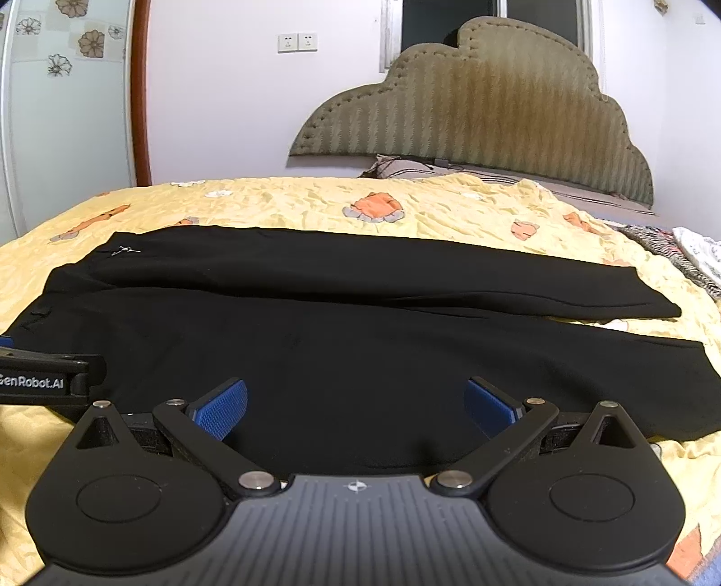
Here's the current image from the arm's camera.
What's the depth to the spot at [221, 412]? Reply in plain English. Measured from the camera, the spot at [221, 412] is 10.2 centimeters away.
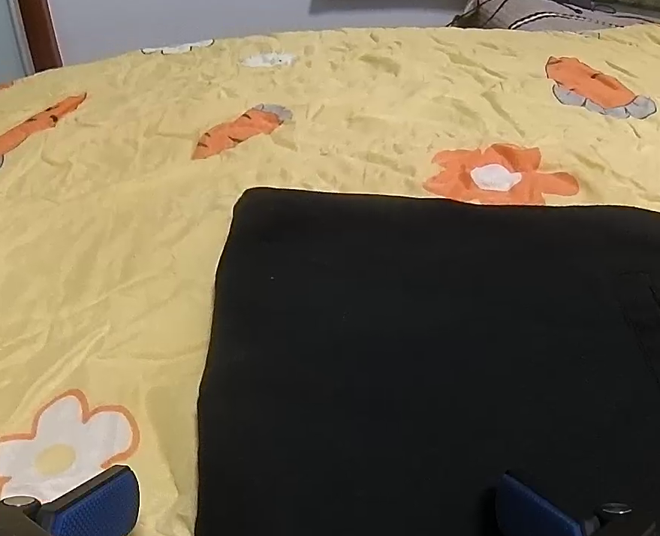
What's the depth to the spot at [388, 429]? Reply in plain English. Measured from the camera, the spot at [388, 429] is 16.2 centimeters away.
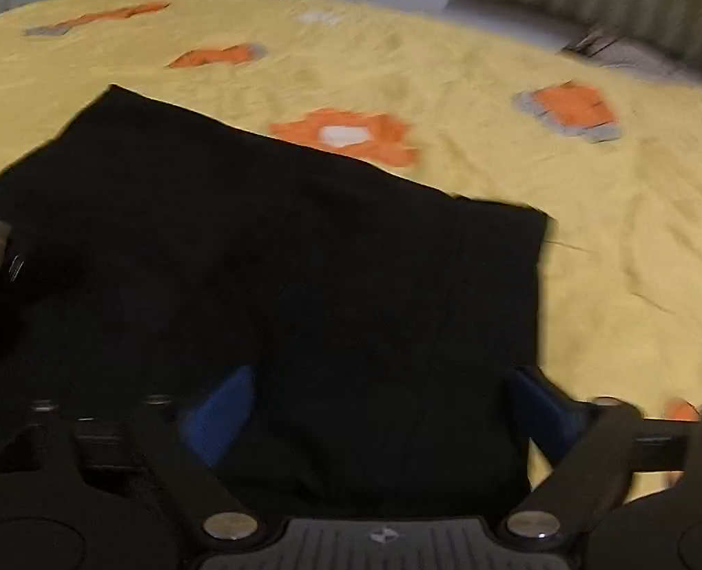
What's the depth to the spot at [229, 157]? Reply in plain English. Measured from the camera, the spot at [229, 157] is 23.5 centimeters away.
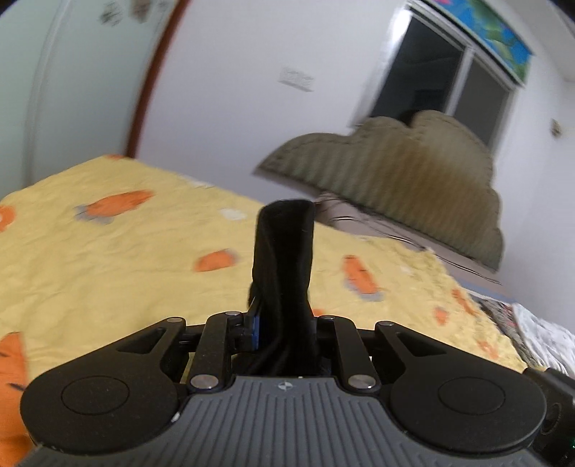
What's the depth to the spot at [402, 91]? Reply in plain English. Measured from the camera, the spot at [402, 91] is 134.7 centimeters away.
